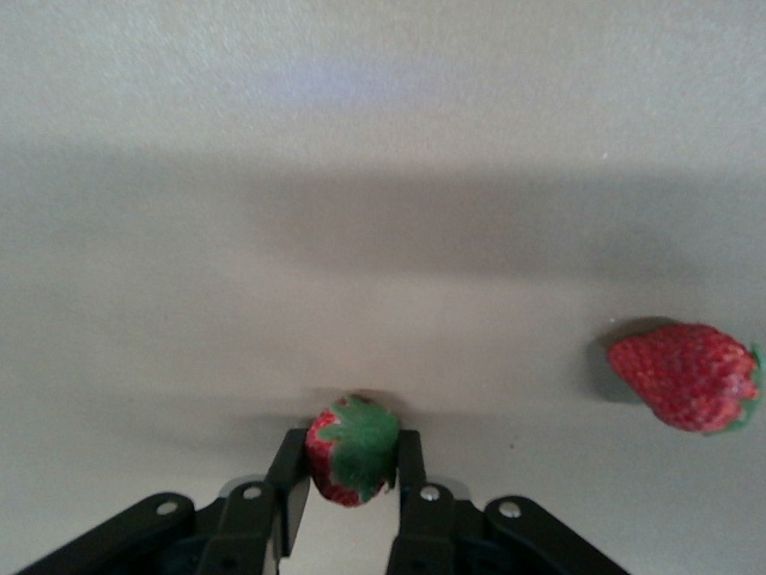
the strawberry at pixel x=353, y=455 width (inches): 1.1
